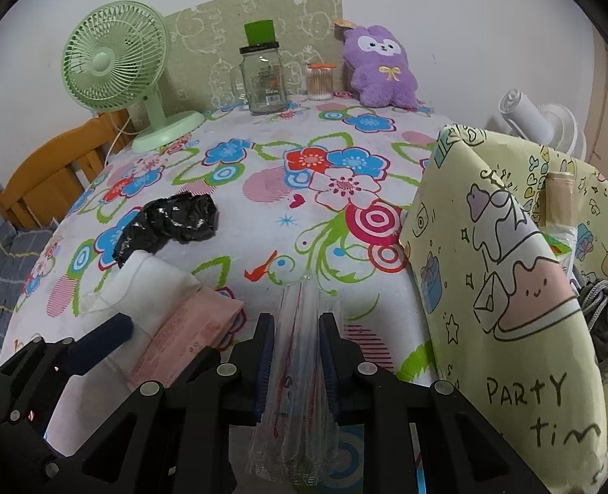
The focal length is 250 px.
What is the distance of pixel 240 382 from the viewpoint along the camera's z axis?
0.07 metres

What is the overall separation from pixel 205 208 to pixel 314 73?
395mm

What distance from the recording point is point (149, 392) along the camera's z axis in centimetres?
5.9

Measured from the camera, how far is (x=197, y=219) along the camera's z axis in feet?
0.62

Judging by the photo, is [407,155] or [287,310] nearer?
[287,310]

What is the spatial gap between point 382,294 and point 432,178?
79mm

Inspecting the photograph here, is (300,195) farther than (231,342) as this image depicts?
Yes

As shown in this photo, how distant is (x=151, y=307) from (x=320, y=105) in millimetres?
446

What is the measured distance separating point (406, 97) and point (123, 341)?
538 mm

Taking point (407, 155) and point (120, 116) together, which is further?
point (120, 116)

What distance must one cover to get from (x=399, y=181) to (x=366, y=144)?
3.60 inches

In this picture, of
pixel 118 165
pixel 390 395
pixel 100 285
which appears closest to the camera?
pixel 390 395

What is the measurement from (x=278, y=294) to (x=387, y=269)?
7.6 centimetres

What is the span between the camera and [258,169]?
0.899 ft

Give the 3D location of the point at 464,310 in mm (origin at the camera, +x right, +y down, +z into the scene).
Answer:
(65, 25, 84)

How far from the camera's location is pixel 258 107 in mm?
406

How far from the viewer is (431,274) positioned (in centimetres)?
12.1

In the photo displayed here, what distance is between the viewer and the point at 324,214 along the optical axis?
21.1 centimetres

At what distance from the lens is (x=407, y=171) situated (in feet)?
0.82

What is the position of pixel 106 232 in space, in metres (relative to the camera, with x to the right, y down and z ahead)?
(-0.235, -0.021, 0.234)

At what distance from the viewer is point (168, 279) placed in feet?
0.50

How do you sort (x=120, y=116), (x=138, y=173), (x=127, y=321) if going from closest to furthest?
(x=127, y=321), (x=138, y=173), (x=120, y=116)

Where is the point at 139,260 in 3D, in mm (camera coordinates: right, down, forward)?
(-124, 9, 161)
